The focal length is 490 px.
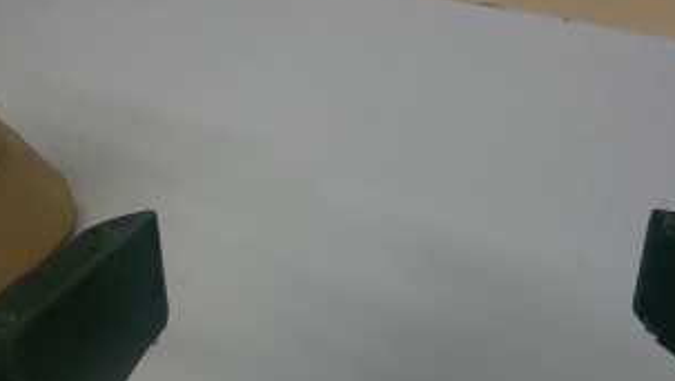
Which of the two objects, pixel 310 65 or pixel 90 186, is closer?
pixel 90 186

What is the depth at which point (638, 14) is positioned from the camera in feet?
1.036

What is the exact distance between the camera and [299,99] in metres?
0.267

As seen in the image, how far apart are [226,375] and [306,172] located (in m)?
0.099

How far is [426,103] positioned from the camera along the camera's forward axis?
0.256 m

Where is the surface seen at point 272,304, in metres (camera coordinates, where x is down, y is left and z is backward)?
(0.046, 0.026, -0.197)

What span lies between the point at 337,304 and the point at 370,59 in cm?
15.2

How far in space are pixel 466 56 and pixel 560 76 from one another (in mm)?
52

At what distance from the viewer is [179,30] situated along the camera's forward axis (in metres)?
0.318

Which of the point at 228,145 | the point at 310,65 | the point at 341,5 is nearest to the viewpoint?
the point at 228,145

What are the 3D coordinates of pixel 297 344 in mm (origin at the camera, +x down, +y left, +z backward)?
(59, 15, -186)

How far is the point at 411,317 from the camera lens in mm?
187

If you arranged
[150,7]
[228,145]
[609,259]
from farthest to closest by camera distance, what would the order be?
[150,7]
[228,145]
[609,259]

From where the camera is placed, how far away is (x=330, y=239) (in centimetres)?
21.2

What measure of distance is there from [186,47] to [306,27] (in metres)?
0.076

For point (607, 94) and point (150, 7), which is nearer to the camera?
point (607, 94)

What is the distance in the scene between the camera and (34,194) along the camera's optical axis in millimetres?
200

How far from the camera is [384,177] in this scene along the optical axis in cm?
23.0

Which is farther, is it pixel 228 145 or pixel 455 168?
pixel 228 145

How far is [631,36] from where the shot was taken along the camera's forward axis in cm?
27.5

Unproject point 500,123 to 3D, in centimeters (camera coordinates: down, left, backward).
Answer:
(-3.4, -8.3, -24.3)

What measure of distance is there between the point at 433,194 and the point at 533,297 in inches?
2.44
